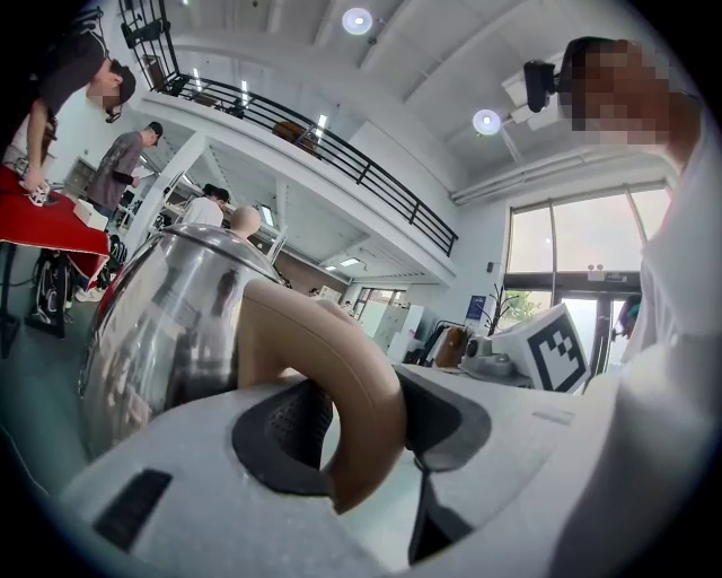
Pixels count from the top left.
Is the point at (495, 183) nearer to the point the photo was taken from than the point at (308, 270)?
yes
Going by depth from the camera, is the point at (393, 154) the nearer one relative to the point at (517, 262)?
no
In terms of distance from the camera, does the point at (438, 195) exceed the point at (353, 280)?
no
